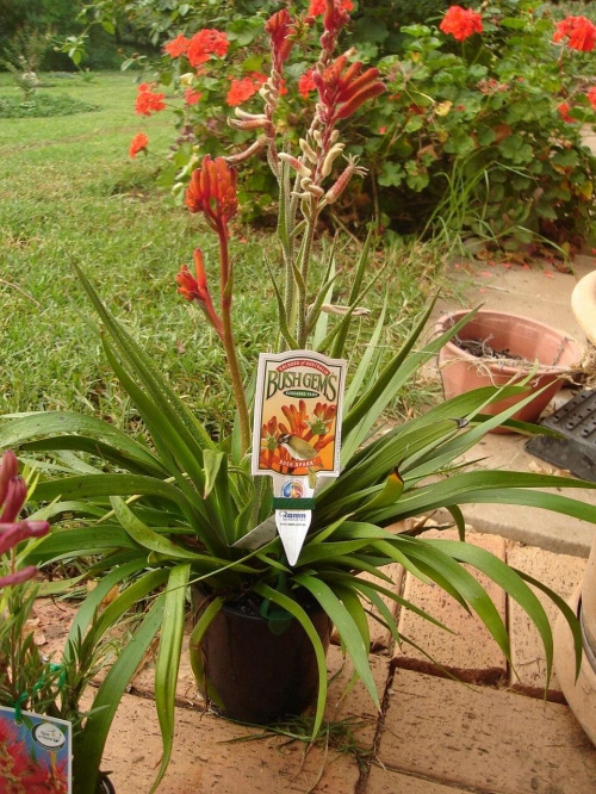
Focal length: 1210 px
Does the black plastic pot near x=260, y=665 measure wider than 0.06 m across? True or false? True.
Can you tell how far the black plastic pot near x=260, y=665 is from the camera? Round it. 1.3 m.
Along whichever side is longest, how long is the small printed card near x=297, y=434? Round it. 0.2 m.
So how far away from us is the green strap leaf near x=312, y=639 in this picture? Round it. 1.2 m.
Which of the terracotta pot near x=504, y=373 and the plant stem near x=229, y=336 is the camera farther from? The terracotta pot.
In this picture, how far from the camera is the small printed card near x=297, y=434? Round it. 1.2 m.
